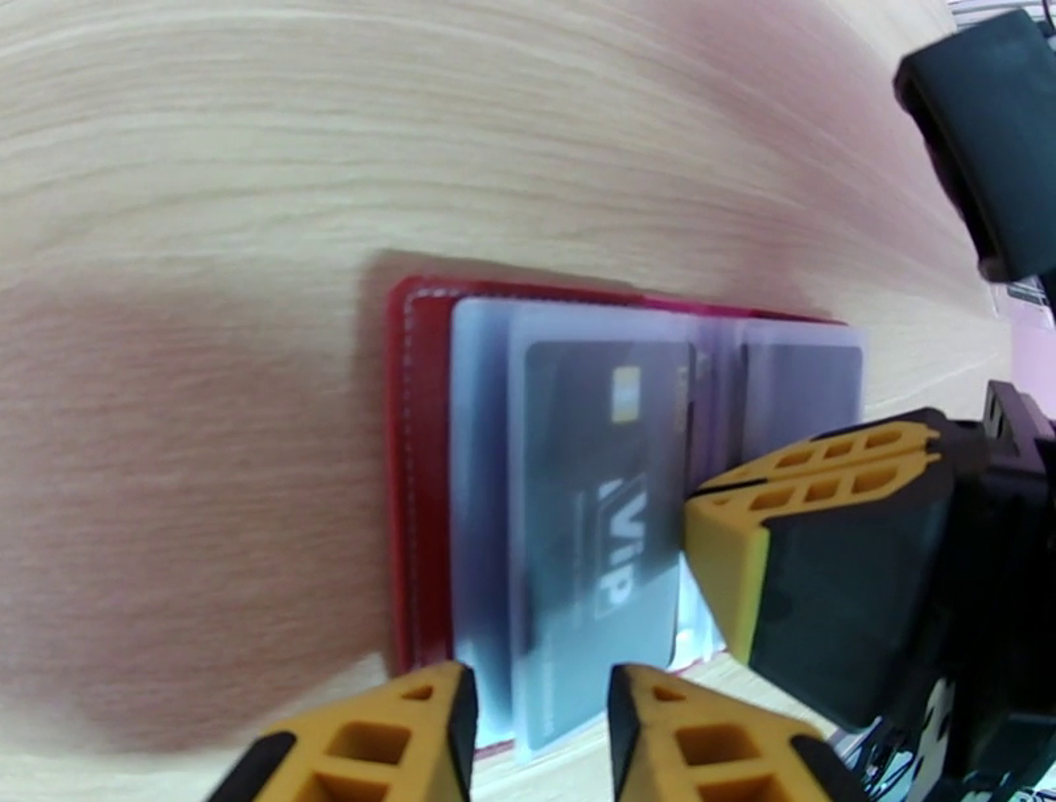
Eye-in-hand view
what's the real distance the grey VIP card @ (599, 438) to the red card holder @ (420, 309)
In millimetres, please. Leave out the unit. 43
